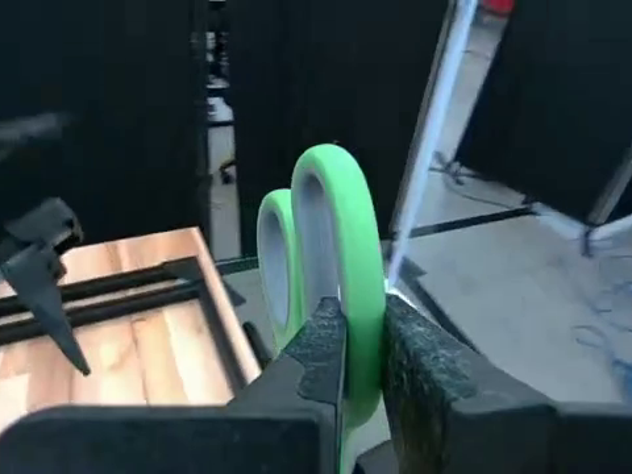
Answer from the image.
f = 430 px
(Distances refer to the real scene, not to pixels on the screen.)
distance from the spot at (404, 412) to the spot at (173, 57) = 53.3 inches
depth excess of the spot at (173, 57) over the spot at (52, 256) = 38.4 inches
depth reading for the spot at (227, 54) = 51.3 inches
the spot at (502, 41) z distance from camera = 93.3 inches
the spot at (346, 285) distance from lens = 3.5 inches
